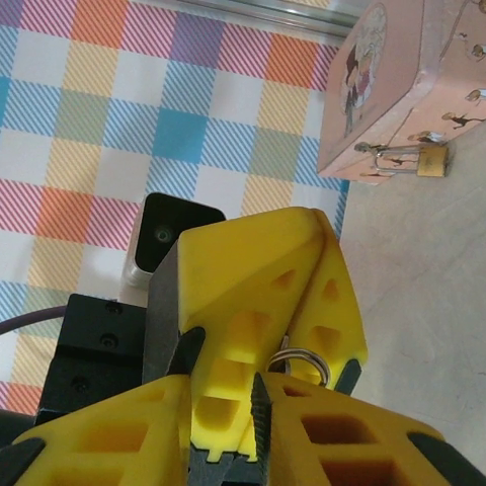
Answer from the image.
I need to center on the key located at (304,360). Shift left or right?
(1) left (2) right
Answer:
(2) right
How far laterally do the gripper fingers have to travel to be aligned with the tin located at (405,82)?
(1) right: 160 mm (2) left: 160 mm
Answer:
(1) right: 160 mm
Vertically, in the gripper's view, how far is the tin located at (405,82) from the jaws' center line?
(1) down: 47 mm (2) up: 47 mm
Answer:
(2) up: 47 mm
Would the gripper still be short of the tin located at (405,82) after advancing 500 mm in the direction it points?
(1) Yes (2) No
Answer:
(2) No
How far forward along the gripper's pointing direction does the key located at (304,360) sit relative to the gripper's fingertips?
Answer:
6 mm
